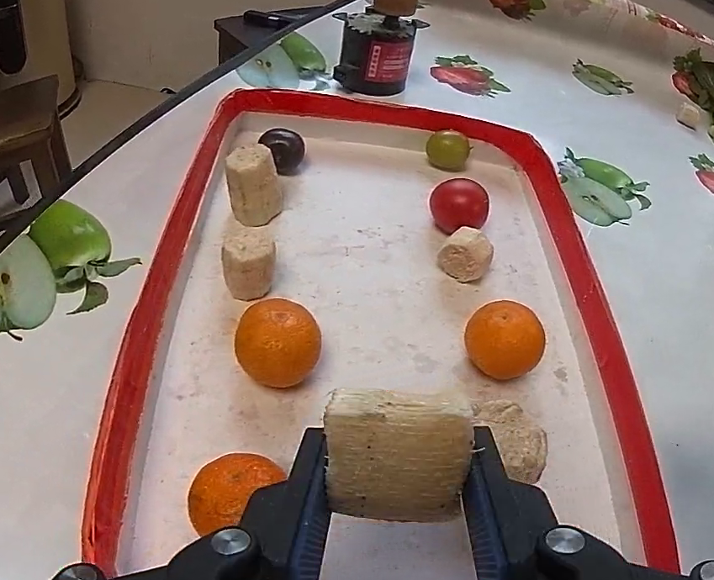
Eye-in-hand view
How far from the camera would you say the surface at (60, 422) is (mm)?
I'd say 184 mm.

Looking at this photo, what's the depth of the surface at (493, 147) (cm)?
It's roughly 33.6 cm from the lens.

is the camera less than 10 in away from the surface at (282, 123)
no

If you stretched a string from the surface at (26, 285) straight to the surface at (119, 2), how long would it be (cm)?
It comes to 189.5 cm.

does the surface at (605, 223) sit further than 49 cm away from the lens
no

